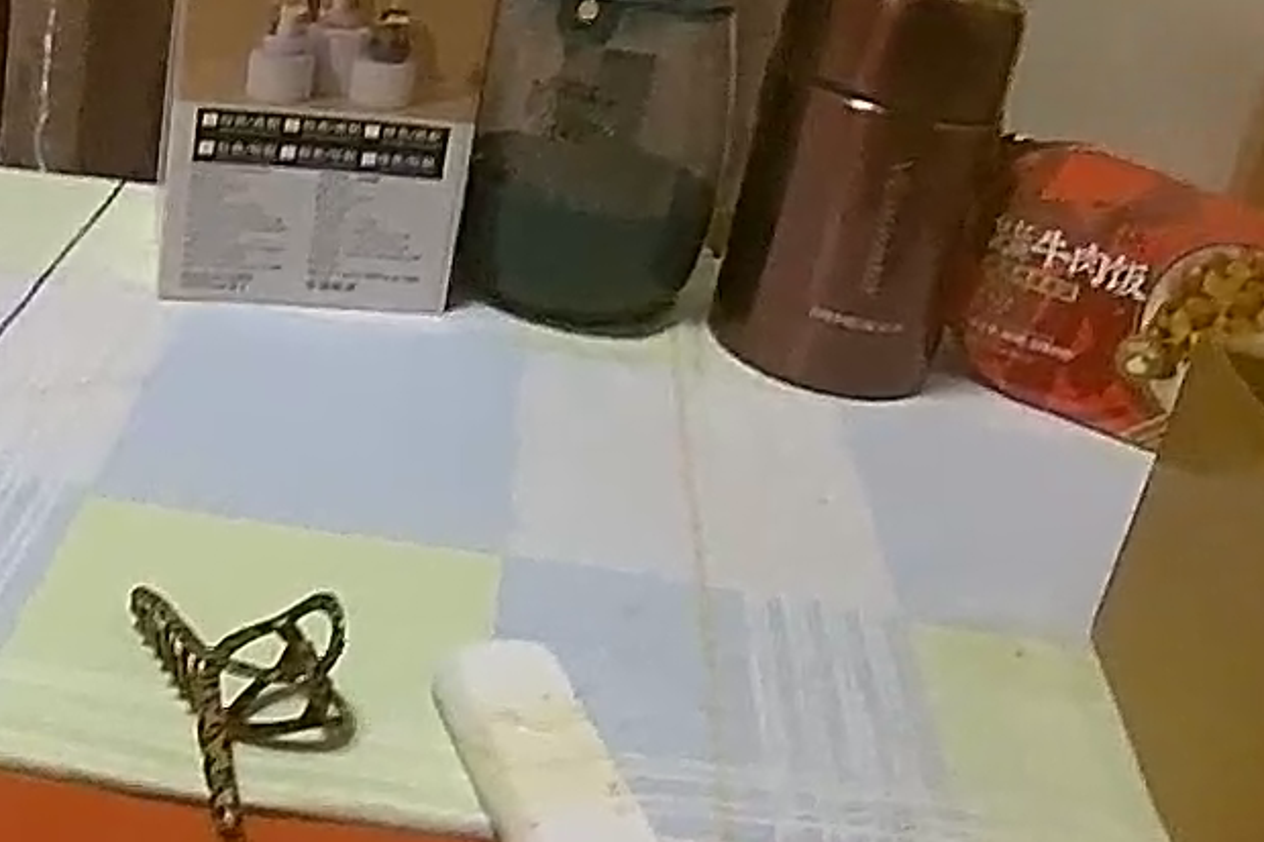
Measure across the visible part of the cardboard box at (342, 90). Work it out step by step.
True span: about 13.1 cm
Edges: (170, 72), (479, 105)
Span in the image = sqrt((479 - 170)^2 + (105 - 72)^2) = 311 px
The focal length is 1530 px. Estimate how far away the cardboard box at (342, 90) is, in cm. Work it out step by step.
Depth = focal length * true span / span in the image = 1530 * 13.1 / 311 = 64.4 cm
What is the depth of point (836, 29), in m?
0.617
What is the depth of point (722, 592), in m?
0.532
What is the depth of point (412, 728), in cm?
44.5
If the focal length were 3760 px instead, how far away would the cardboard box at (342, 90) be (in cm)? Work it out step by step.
Depth = focal length * true span / span in the image = 3760 * 13.1 / 311 = 158.4 cm
